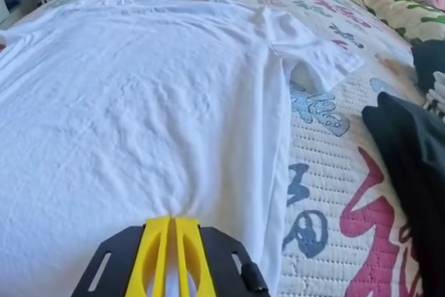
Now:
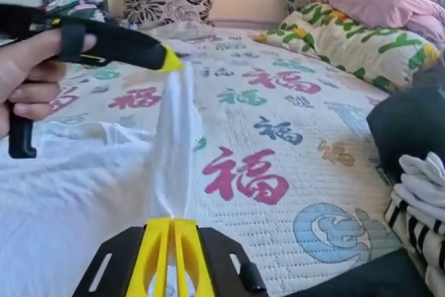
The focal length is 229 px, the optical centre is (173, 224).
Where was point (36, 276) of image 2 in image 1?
[173, 65]
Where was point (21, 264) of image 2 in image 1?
[150, 59]
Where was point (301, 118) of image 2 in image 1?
[360, 37]
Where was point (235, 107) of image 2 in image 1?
[310, 12]
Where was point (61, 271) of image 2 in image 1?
[201, 63]
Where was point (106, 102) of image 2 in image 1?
out of view
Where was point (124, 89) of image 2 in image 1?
out of view
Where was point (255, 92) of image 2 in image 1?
[321, 10]
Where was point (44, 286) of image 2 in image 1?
[186, 71]
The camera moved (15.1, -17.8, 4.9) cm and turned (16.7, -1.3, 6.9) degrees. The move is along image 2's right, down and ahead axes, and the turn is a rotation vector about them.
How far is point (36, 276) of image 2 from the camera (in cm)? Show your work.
Match in image 1: (173, 65)
Lens distortion: too large to triangulate
Depth by eye ≈ 24.1 cm
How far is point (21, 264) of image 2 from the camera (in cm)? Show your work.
Match in image 1: (150, 59)
Lens distortion: too large to triangulate
Depth by eye ≈ 25.4 cm
